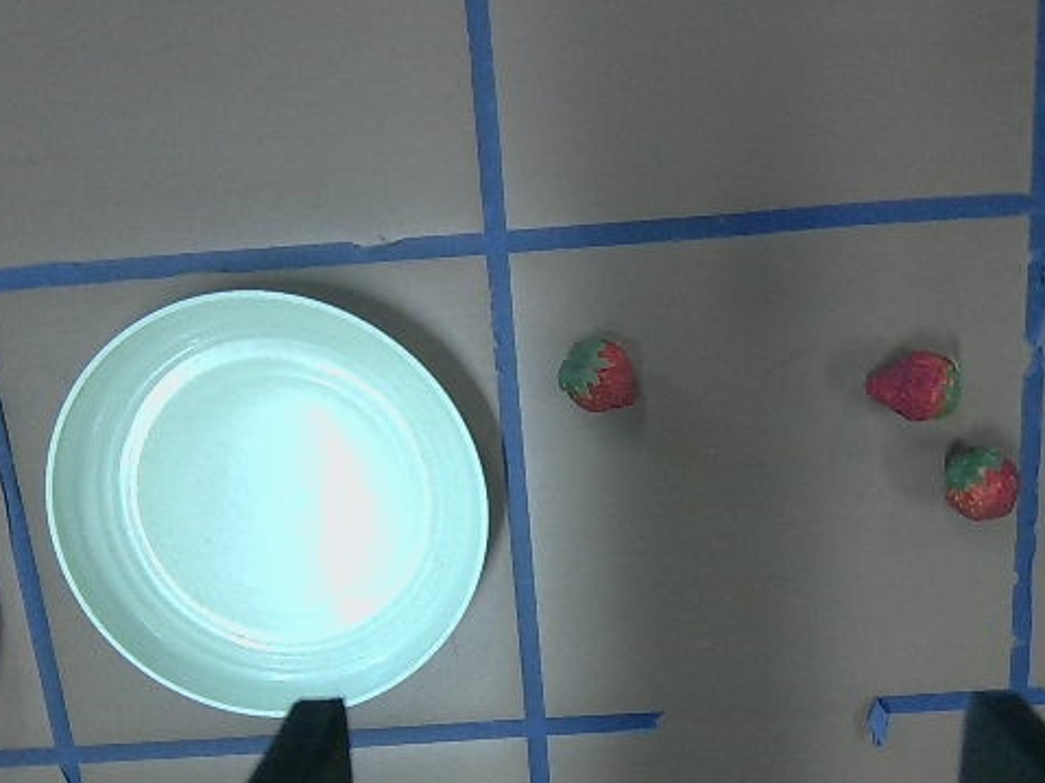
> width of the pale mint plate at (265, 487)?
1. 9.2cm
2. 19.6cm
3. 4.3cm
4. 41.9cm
2
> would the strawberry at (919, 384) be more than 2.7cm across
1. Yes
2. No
1
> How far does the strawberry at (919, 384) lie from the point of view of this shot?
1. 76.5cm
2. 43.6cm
2
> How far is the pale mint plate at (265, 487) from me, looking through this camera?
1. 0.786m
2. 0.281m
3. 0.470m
3
